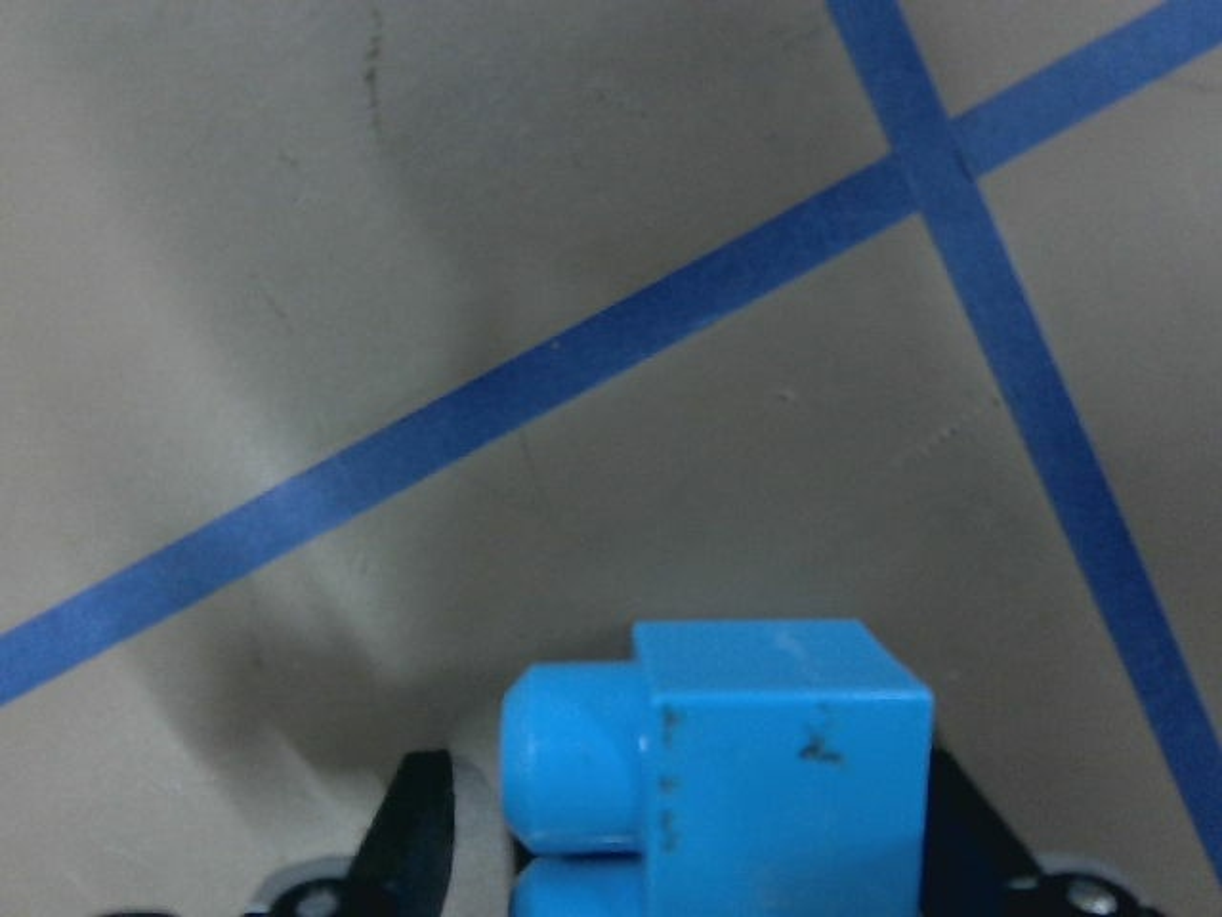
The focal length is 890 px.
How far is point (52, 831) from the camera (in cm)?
14.5
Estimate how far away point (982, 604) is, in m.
0.15
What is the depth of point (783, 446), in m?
0.14
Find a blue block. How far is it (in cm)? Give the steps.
Position in the image: (753, 755)
Edges: (505, 768), (927, 768)
Apparent size = 927 - 505 = 422 px
Physical size ~ 5.7 cm
Depth = focal length * physical size / apparent size = 890 * 5.7 / 422 = 12.0 cm
